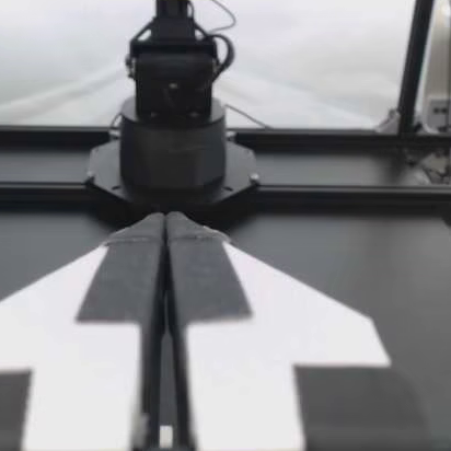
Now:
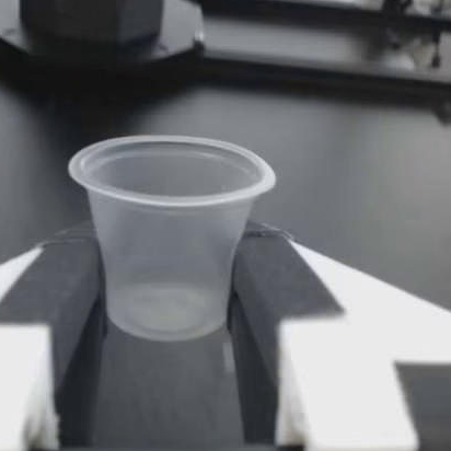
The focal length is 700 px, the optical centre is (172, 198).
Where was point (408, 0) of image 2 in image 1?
[418, 124]
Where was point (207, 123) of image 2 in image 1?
[267, 244]
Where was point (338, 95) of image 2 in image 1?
[366, 212]
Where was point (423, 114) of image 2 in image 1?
[434, 221]
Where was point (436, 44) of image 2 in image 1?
[447, 157]
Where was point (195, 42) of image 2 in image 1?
[252, 181]
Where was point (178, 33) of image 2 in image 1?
[239, 176]
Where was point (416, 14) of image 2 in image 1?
[426, 135]
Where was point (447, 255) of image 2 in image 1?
out of view
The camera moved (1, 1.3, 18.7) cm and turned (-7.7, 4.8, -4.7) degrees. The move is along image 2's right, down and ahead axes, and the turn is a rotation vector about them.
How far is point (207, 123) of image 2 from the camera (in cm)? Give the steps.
Match in image 1: (267, 244)
Lens distortion: small
With the camera's turn undone = (267, 244) rotated by (7.7, -4.8, 4.7) degrees = (208, 155)
Disparity in y = 155 - 123 = 32 px
Pixels from centre = 155 - 198 = -43 px
Depth = (focal length × move down - pixels from centre × move ahead) / disparity = (700 × 1.3 - (-43) × 18.7) / 32 = (910 - (-804.1)) / 32 = 1714.1 / 32 = 53.6 cm
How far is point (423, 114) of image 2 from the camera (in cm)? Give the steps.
Match in image 1: (434, 221)
Lens distortion: small
With the camera's turn undone = (434, 221) rotated by (7.7, -4.8, 4.7) degrees = (371, 146)
Disparity in x = 371 - 423 = -52 px
Pixels from centre = 371 - 172 = 199 px
Depth = (focal length × move right - pixels from centre × move ahead) / disparity = (700 × 1 - 199 × 18.7) / (-52) = (700 - 3721.3) / (-52) = -3021.3 / (-52) = 58.1 cm
